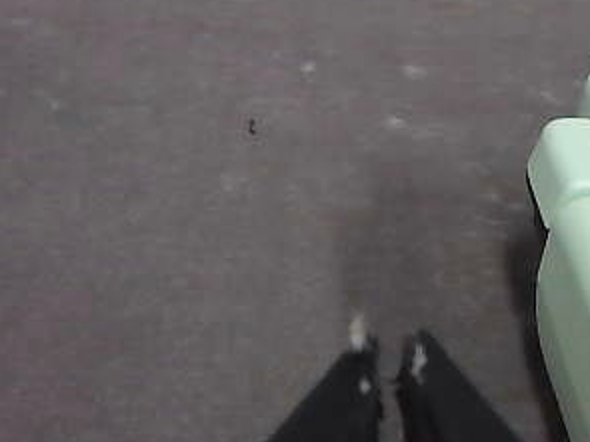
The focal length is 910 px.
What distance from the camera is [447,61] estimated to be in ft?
1.809

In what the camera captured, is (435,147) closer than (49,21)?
Yes

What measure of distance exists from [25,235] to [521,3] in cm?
41.2

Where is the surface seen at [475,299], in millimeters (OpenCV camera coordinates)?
(70, 31, 354)

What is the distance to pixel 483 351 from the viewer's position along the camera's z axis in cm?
33.0

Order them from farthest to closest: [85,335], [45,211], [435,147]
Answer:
[435,147] → [45,211] → [85,335]

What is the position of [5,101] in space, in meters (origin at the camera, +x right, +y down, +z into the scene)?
(-0.149, -0.063, 0.488)

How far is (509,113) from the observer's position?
491 mm

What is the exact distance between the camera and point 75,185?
419mm

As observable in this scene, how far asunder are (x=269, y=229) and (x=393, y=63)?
19.6 cm

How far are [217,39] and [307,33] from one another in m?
0.058

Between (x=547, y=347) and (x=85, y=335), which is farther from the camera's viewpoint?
(x=85, y=335)

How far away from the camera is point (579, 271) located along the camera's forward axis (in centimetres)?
25.9

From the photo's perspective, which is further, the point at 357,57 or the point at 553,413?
the point at 357,57

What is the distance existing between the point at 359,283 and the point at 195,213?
84 millimetres

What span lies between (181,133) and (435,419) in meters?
0.381

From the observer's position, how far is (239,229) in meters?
0.392

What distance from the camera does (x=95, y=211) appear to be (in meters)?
0.402

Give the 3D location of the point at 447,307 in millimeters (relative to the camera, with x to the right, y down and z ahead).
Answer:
(59, 33, 351)

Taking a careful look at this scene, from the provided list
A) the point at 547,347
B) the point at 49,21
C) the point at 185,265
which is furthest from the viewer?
the point at 49,21

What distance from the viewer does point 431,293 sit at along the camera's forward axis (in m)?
0.358

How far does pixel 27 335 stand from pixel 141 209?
0.281 ft

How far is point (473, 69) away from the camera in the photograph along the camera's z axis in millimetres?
541
